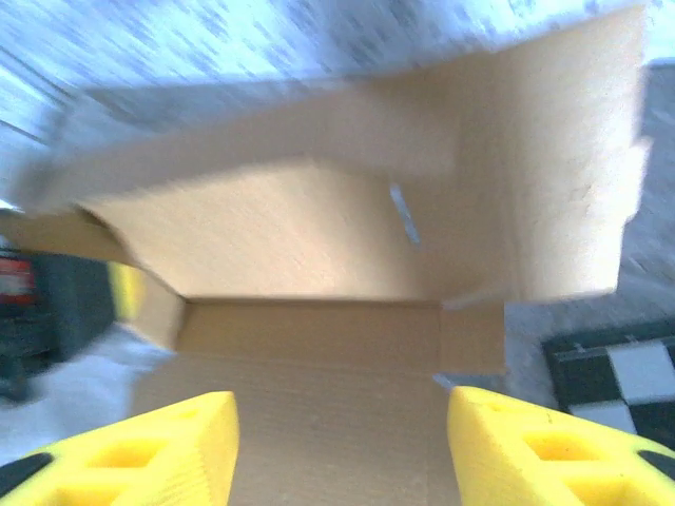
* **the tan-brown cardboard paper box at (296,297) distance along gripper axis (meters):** 0.157
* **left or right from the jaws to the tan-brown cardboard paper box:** left
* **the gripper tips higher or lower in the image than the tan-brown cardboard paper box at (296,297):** lower
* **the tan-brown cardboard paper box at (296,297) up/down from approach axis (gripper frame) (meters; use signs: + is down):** 0.066
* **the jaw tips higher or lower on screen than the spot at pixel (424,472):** higher
